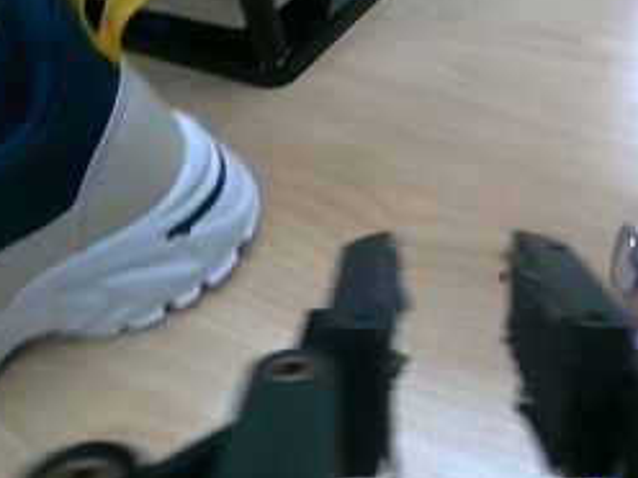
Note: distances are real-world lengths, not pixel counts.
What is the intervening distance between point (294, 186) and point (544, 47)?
16.0cm

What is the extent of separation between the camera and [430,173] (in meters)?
0.241

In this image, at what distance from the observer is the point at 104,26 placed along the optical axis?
18.0 centimetres

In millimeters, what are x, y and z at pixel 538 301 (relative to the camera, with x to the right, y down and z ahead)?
(33, 9, 79)

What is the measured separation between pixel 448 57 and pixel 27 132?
21.1 centimetres

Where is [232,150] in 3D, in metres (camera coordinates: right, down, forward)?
(-0.039, -0.042, 0.274)

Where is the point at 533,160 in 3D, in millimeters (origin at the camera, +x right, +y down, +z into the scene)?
(94, -35, 235)

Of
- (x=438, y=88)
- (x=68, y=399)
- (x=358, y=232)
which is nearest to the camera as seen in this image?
(x=68, y=399)

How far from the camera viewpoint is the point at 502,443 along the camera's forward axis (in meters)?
0.161

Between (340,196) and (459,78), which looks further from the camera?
(459,78)

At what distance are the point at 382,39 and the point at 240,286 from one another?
6.99 inches

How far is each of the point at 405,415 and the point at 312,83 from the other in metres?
0.190

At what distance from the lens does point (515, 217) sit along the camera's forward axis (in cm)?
21.6

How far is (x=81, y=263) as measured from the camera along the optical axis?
190mm

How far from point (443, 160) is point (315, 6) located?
0.143m

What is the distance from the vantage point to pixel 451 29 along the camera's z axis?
0.314 m

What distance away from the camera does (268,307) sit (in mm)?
210

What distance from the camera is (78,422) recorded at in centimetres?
19.3

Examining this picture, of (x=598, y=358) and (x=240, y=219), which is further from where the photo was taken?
(x=240, y=219)

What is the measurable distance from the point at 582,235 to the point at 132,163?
0.532ft

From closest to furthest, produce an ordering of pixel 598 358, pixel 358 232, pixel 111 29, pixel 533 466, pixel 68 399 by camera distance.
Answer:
pixel 598 358
pixel 533 466
pixel 111 29
pixel 68 399
pixel 358 232

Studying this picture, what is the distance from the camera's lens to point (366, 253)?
101 mm
